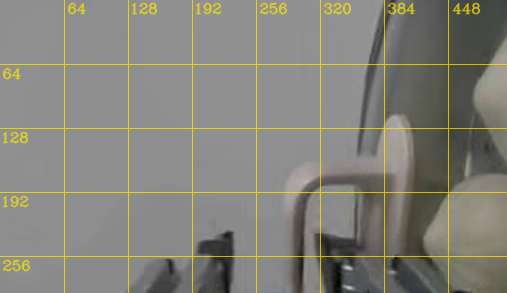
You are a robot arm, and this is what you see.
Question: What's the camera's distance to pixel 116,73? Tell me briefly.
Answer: 502 mm.

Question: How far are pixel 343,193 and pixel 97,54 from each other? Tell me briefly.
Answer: That's roughly 279 mm.

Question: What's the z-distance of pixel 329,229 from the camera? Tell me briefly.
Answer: Estimated at 524 mm.

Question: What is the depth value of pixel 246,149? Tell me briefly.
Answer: Maybe 513 mm.

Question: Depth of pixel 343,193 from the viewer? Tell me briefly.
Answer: It's roughly 521 mm from the lens.

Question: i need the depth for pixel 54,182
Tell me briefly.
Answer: I'd say 514 mm.

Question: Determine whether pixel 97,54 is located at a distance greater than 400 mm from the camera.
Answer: yep

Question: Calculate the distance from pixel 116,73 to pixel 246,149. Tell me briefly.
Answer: Estimated: 148 mm.

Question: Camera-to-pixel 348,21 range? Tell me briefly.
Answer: Maybe 498 mm.

